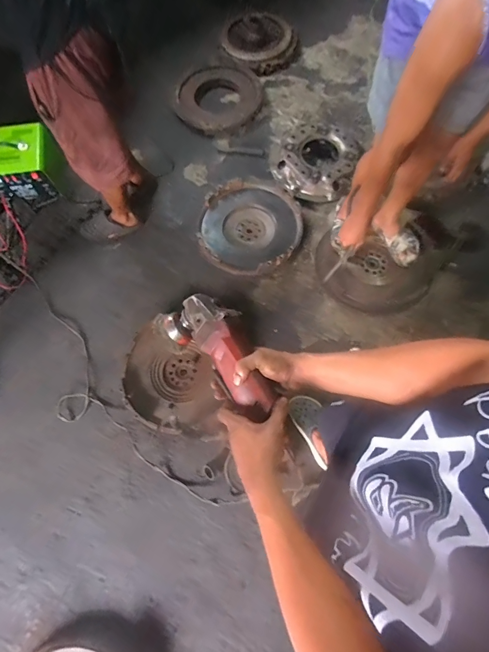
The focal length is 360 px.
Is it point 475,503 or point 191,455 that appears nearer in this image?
point 475,503

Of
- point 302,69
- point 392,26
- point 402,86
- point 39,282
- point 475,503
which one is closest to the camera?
point 475,503

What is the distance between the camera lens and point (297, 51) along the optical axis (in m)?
2.269

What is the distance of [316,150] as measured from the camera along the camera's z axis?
1.953 m

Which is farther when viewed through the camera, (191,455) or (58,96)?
(191,455)

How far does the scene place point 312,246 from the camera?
1851 millimetres

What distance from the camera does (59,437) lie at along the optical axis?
150.2cm

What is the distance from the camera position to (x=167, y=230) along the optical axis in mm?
1816

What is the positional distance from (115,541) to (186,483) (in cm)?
32.7

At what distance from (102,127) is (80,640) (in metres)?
1.687

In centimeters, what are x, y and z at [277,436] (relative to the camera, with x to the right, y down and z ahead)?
(4.3, 14.5, 48.1)

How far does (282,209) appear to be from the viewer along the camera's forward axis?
1.804 m

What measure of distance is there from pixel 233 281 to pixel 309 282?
361mm

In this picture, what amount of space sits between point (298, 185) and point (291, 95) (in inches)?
30.84

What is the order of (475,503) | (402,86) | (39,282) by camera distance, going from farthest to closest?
(39,282)
(402,86)
(475,503)

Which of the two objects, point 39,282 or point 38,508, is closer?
point 38,508

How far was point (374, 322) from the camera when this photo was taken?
1610 millimetres

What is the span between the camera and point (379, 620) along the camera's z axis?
30.8 cm

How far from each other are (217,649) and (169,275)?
1.483m

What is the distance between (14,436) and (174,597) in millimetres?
902

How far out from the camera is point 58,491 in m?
1.413

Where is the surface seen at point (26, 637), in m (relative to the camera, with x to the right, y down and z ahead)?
(-0.753, 1.078, 1.261)

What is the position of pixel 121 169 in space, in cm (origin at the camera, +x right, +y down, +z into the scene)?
(-43.1, -55.1, 128.1)
